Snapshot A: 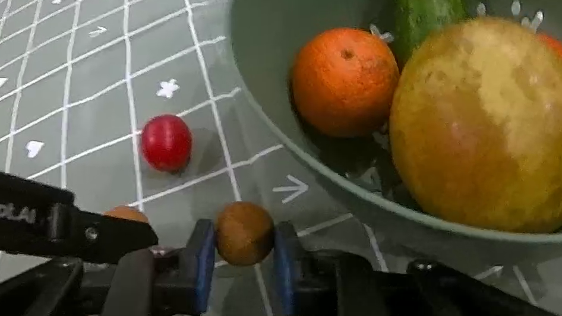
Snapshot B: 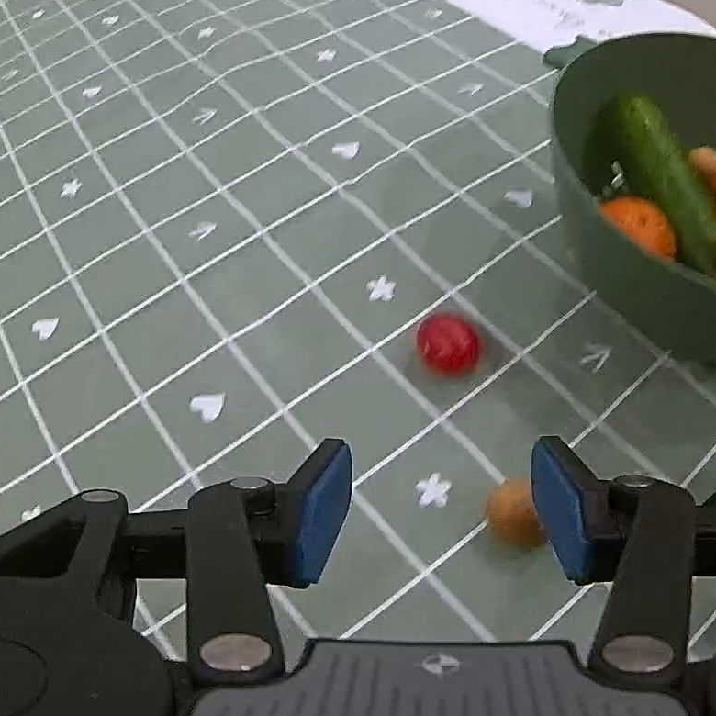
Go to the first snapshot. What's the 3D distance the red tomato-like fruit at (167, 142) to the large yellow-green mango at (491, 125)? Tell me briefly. Estimated: 6.0 in.
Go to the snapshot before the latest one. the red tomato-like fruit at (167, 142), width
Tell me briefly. About 1.1 in, judging by the image.
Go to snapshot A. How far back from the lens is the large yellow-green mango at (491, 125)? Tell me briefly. About 3.7 in from the camera.
